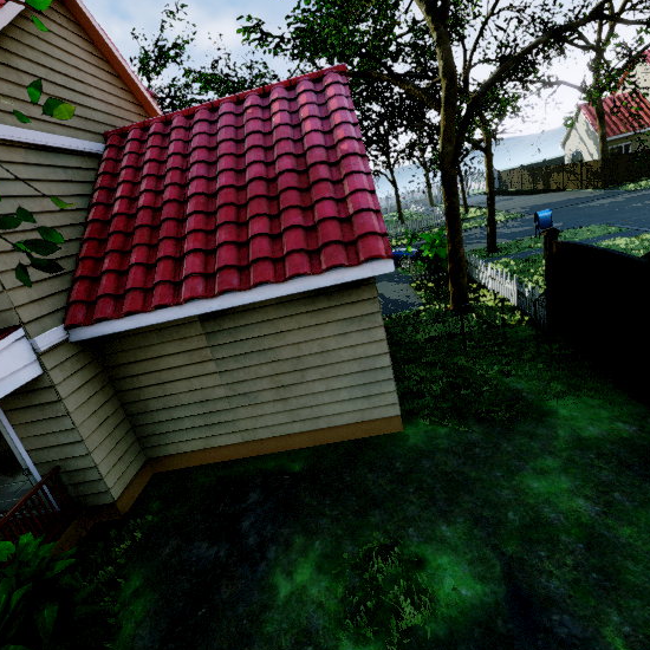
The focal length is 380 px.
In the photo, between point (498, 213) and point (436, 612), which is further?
point (498, 213)

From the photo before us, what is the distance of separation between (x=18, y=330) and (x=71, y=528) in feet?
10.9

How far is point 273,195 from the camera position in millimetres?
6368

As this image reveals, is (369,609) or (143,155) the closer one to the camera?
(369,609)

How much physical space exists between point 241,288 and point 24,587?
4029 mm

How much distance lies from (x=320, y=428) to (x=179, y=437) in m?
2.72

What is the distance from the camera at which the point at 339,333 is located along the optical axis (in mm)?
6368

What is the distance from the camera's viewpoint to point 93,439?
6208mm

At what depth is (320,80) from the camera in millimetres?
7604

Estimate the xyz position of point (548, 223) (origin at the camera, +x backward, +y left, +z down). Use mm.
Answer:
(-18944, -11245, -5077)

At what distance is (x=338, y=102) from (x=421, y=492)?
683cm

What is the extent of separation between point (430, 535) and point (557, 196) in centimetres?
3471

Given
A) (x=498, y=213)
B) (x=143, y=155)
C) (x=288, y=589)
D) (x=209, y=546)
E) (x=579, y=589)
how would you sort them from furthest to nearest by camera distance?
(x=498, y=213)
(x=143, y=155)
(x=209, y=546)
(x=288, y=589)
(x=579, y=589)

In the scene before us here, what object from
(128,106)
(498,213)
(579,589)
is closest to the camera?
(579,589)

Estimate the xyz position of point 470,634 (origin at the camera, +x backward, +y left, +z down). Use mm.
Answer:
(-3709, -1430, 3021)

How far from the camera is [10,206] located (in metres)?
5.53

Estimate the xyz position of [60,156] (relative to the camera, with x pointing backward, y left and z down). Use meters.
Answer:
(-6.76, 4.72, -3.02)

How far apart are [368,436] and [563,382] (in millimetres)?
3762

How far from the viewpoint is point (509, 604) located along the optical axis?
152 inches

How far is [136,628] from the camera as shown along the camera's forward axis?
15.1ft

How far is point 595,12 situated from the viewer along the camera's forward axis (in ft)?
28.8

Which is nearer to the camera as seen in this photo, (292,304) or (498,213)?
(292,304)

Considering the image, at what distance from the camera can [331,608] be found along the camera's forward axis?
430 cm
